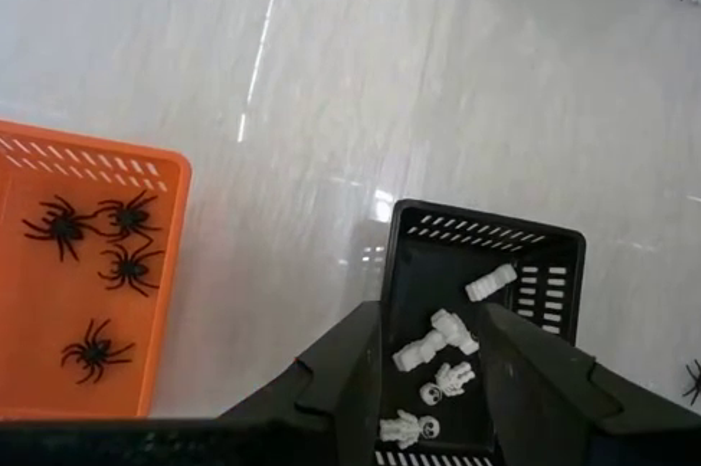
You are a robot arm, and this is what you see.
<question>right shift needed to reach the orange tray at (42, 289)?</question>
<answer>No</answer>
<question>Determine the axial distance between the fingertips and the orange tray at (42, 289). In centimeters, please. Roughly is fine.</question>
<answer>About 12 centimeters</answer>
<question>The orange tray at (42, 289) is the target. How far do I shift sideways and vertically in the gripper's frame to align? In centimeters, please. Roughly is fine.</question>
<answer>Left 19 centimeters; down 5 centimeters</answer>
